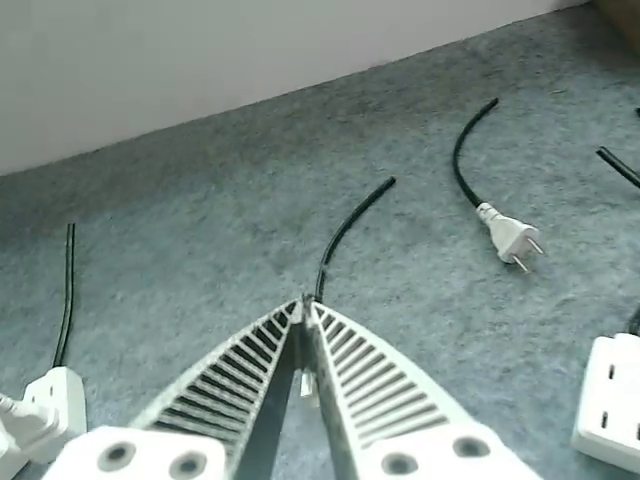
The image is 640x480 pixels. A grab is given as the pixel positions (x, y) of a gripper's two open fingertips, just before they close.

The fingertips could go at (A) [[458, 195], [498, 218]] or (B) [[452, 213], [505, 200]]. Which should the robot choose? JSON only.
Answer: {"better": "B", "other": "too_narrow"}

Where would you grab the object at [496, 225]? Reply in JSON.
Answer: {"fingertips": [[453, 213], [502, 198]]}

